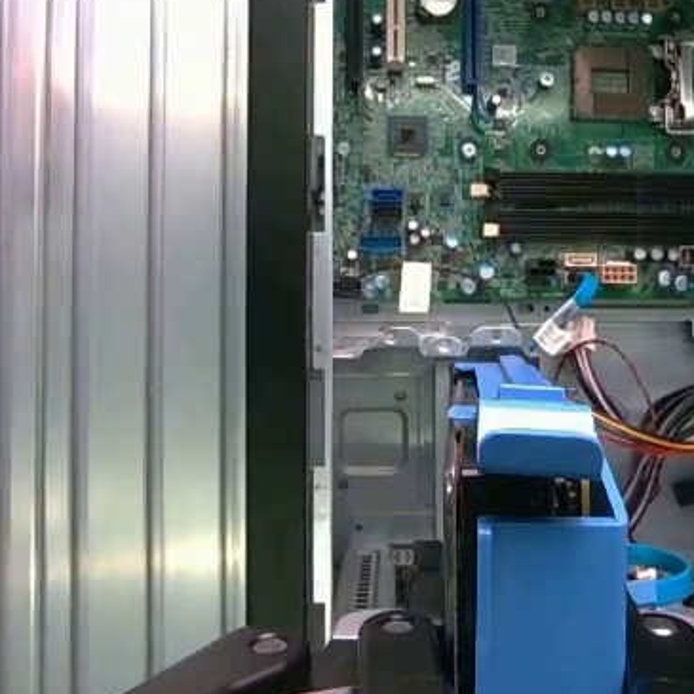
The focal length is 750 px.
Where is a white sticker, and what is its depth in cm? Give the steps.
Pixel: (419, 274)
Edges: (416, 263), (416, 312)
Apparent size = 312 - 263 = 49 px
True size: about 2.3 cm
Distance from the camera = focal length * true size / apparent size = 750 * 2.3 / 49 = 35.2 cm
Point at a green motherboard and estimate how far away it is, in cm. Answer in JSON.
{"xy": [502, 156], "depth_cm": 40.6}
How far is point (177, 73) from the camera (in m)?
0.412
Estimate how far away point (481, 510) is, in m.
0.113
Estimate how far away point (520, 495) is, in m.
0.113
